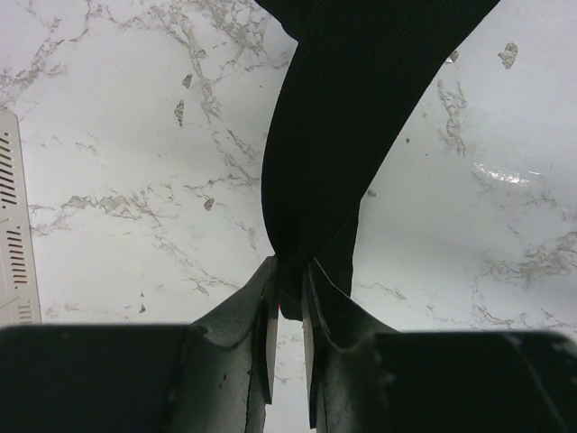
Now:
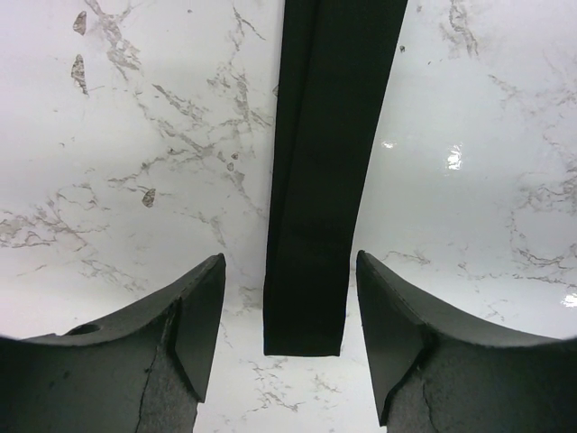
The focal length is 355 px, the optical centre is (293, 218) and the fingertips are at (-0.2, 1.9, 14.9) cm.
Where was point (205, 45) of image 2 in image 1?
[266, 110]
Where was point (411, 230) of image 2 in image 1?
[394, 271]
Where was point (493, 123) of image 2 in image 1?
[470, 207]
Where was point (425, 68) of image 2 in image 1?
[422, 157]
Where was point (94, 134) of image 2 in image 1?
[180, 153]
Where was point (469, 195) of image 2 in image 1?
[443, 256]
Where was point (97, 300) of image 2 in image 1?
[160, 266]
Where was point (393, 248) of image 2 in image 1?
[378, 281]
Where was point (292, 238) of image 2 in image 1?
[303, 256]
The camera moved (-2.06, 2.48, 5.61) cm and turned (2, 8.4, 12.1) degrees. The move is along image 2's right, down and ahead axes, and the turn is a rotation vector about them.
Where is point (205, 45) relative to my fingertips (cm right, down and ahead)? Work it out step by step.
Same point in image 1: (266, 110)
Lens distortion: small
With the camera's turn undone = (266, 110) rotated by (-2, -8.4, -12.1) degrees = (192, 134)
Parallax in y = 134 − 45 = 89 px
Pixels from centre = 134 − 218 = -84 px
Depth = (focal length × move down − pixels from centre × move ahead) ÷ parallax = (355 × 2.48 − (-84) × 5.61) ÷ 89 = (880.4 − (-471.24)) ÷ 89 = 1351.64 ÷ 89 = 15.2 cm
Right of the camera = (x − centre x) × depth ÷ focal length = (205 − 293) × 15.2 ÷ 355 = -3.8 cm
Down from the camera = (y − centre y) × depth ÷ focal length = (45 − 218) × 15.2 ÷ 355 = -7.4 cm
Offset = (right, down, depth) − fingertips = (-3.8, -7.4, 15.2) − (-0.2, 1.9, 14.9) = (-3.6, -9.3, 0.3) cm
Is that point where the fingertips would close? no
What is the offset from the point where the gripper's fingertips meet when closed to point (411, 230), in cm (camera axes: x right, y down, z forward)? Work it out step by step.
Same point in image 1: (394, 271)
Lens distortion: small
With the camera's turn undone = (394, 271) rotated by (-2, -8.4, -12.1) degrees = (350, 265)
Parallax in x = 350 − 411 = -61 px
Pixels from centre = 350 − 293 = 57 px
Depth = (focal length × move right − pixels from centre × move ahead) ÷ parallax = (355 × (-2.06) − 57 × 5.61) ÷ (-61) = (-731.3 − 319.77) ÷ (-61) = -1051.07 ÷ (-61) = 17.2 cm
Right of the camera = (x − centre x) × depth ÷ focal length = (411 − 293) × 17.2 ÷ 355 = 5.7 cm
Down from the camera = (y − centre y) × depth ÷ focal length = (230 − 218) × 17.2 ÷ 355 = 0.6 cm
Offset = (right, down, depth) − fingertips = (5.7, 0.6, 17.2) − (-0.2, 1.9, 14.9) = (5.9, -1.3, 2.3) cm
Is that point where the fingertips would close? no
